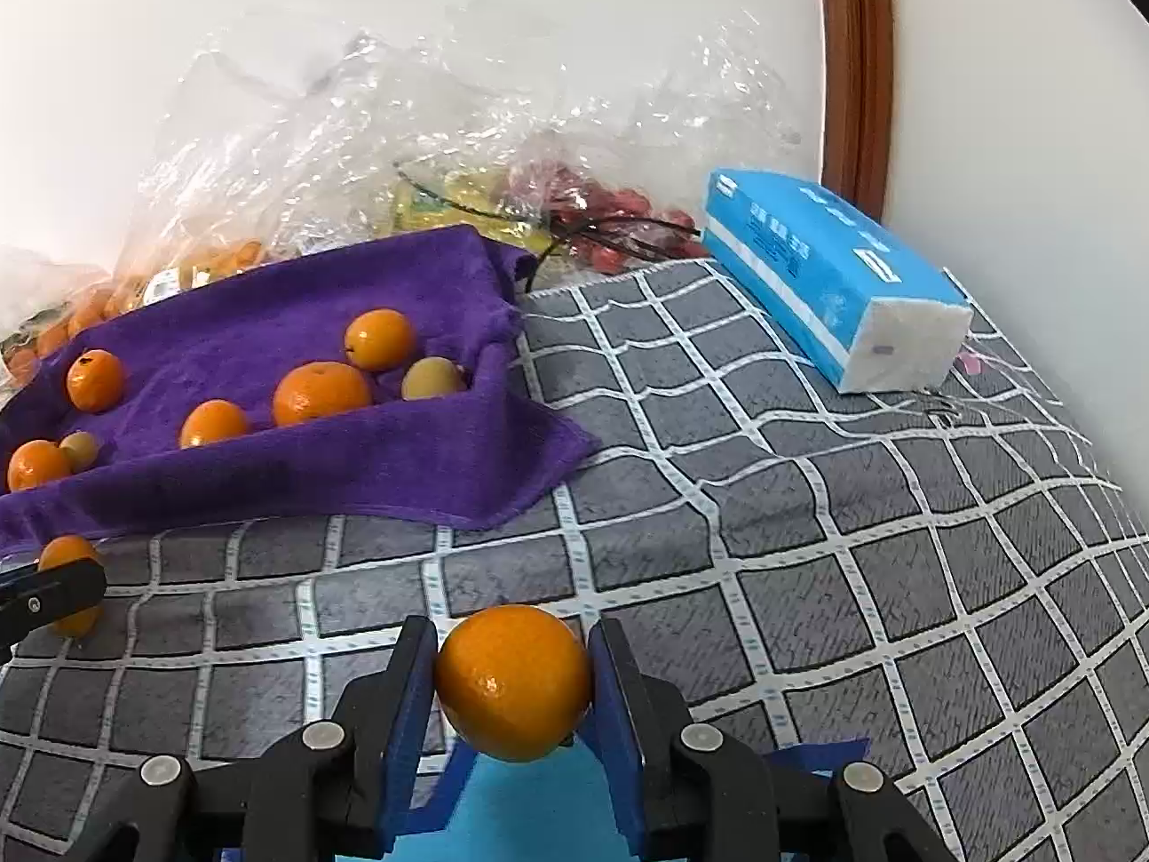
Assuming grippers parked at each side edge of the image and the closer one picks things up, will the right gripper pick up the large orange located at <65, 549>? No
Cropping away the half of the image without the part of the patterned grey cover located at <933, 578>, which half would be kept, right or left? Right
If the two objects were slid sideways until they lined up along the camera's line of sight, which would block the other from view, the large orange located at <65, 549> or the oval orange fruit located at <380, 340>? The large orange
